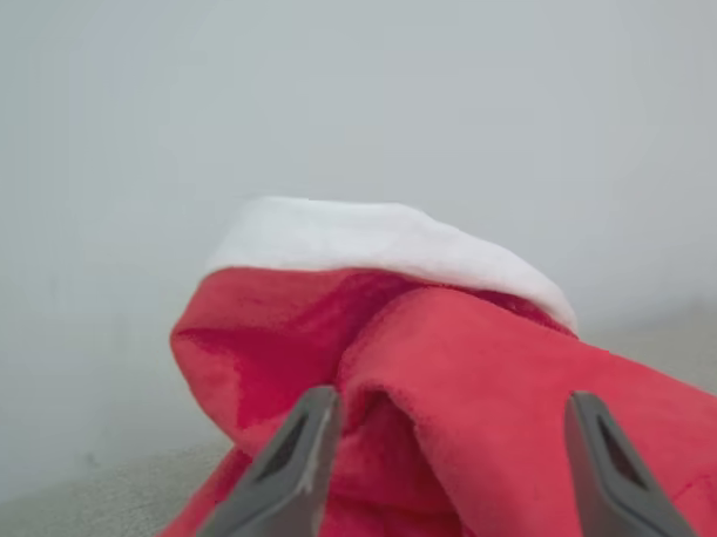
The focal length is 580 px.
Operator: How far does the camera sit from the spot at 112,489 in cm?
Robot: 23.8 cm
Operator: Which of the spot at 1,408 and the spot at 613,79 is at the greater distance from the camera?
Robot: The spot at 613,79
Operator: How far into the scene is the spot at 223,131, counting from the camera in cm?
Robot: 37.4 cm
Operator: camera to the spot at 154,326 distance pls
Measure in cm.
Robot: 39.6 cm
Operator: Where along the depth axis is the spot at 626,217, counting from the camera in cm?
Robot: 56.0 cm
